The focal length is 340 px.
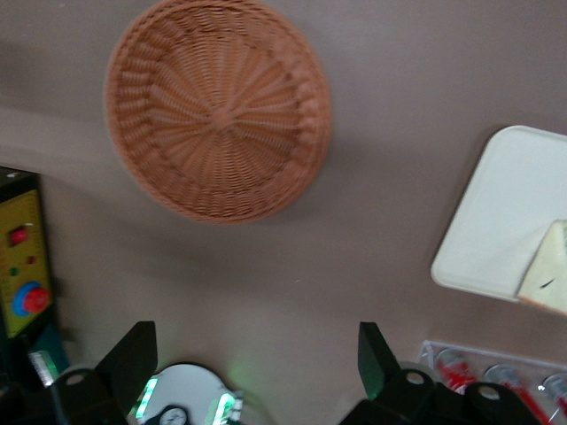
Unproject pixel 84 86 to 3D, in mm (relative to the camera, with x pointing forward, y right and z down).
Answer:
(493, -291, -189)

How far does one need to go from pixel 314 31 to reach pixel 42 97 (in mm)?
406

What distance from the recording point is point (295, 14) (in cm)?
43.3

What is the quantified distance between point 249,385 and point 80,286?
1.270 feet

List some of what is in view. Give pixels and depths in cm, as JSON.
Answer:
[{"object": "tray", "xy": [508, 222], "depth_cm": 52.0}, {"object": "yellow control box", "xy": [23, 266], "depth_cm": 54.8}, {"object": "bottles", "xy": [495, 376], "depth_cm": 62.1}, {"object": "sandwich", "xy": [548, 279], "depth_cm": 55.0}, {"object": "basket", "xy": [217, 111], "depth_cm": 48.0}]

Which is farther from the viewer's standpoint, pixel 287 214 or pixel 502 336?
pixel 502 336

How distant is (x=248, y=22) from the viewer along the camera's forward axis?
1.347 feet

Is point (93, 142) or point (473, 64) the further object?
point (93, 142)

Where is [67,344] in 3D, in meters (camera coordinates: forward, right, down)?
(0.707, -0.452, 0.265)

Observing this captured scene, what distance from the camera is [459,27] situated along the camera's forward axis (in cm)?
42.5

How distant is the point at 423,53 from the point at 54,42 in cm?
49.9

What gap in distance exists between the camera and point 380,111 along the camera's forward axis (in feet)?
1.549

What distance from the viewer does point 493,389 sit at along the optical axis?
0.314ft

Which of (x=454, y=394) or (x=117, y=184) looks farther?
(x=117, y=184)

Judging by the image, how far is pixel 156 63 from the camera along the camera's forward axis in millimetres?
454

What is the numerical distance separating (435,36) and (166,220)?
18.65 inches

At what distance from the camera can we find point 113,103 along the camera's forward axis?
17.41 inches

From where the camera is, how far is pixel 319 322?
0.629m
